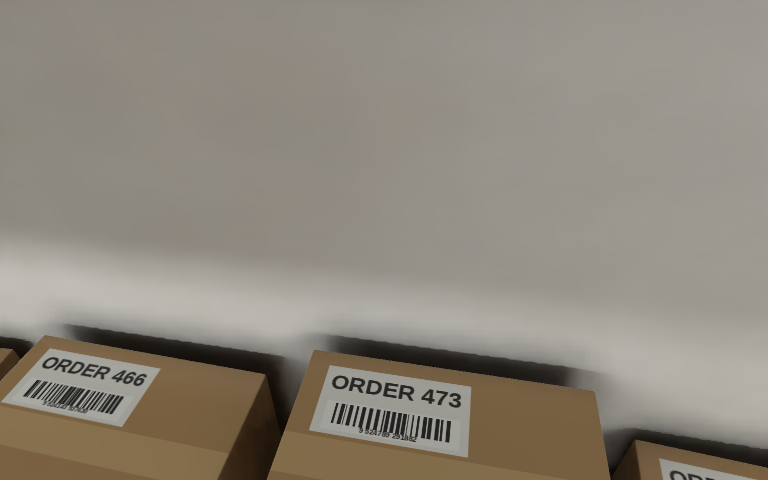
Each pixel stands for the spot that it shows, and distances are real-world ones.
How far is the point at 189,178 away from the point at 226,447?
0.221m

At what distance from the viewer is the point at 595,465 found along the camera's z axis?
0.355 meters

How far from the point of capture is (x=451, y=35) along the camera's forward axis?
27.6 cm

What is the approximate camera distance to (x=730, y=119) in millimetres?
280

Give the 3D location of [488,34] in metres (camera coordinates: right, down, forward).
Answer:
(0.058, -0.114, 0.273)

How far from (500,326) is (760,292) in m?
0.185

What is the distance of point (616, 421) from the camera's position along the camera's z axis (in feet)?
1.539

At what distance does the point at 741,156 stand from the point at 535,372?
0.240 m

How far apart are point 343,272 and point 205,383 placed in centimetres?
17.6

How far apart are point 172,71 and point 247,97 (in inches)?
1.99

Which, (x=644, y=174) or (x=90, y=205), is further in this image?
(x=90, y=205)

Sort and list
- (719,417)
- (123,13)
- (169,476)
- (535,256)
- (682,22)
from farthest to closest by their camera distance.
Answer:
(719,417), (169,476), (535,256), (123,13), (682,22)

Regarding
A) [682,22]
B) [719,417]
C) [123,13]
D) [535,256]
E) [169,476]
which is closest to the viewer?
[682,22]

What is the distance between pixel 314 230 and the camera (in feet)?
1.256

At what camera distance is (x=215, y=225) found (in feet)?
1.303

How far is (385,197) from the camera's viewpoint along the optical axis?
35.2cm

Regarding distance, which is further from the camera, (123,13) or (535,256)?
(535,256)

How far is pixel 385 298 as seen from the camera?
0.417 m

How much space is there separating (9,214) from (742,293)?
59.2 cm

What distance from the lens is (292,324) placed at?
0.459 meters

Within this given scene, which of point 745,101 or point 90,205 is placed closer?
point 745,101

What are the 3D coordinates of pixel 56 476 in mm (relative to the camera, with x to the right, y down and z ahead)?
(-258, 186, 388)

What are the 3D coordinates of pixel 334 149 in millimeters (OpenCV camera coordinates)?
(-34, -62, 335)
